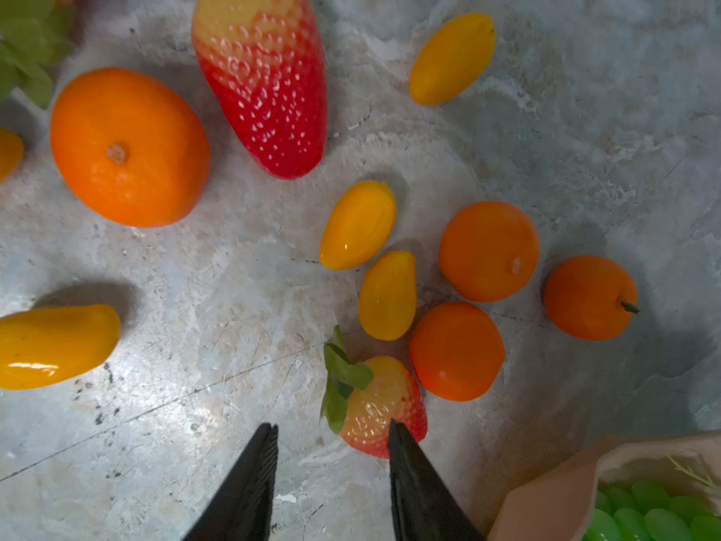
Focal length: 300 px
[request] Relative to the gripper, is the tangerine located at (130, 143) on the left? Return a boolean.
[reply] True
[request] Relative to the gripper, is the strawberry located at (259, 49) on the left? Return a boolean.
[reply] True
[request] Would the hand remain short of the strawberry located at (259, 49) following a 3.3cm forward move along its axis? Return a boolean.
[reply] True
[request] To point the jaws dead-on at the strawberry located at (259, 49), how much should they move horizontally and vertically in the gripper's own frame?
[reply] Left 2.0cm, up 10.1cm
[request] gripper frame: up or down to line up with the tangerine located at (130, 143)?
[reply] Up
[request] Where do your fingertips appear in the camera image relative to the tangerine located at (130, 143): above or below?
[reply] Below
